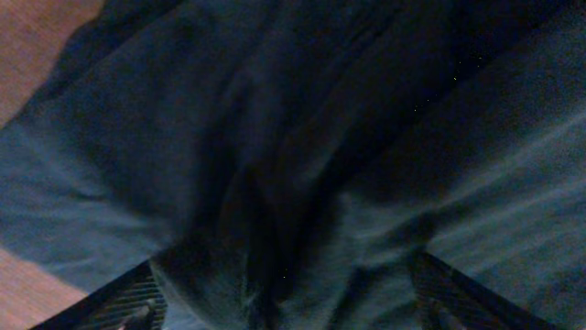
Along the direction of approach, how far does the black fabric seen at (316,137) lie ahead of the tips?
13mm.
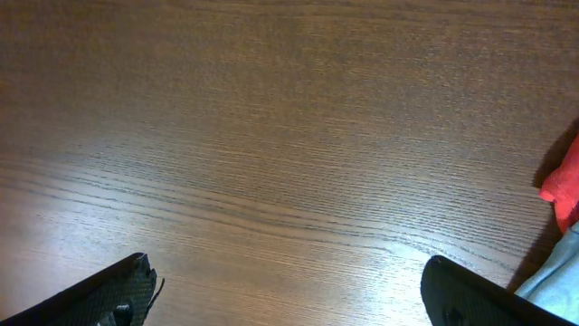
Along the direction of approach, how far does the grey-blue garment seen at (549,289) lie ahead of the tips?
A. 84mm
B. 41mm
A.
